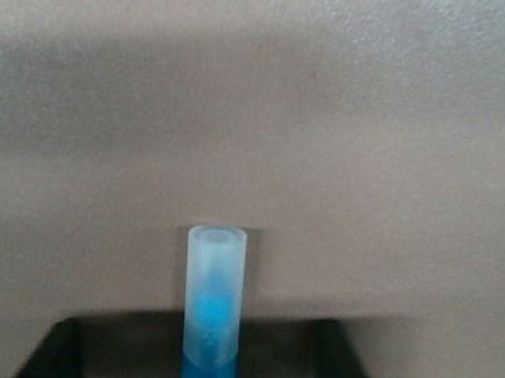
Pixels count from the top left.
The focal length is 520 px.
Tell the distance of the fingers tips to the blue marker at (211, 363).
2.6 centimeters.
